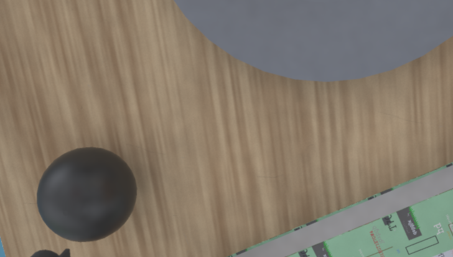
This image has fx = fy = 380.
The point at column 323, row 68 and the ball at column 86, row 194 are 5.9 inches apart.
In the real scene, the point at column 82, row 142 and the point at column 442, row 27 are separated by 9.1 inches, point to point.
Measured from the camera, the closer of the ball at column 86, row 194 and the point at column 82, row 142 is the ball at column 86, row 194.
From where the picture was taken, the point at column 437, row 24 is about 8.2 inches away.
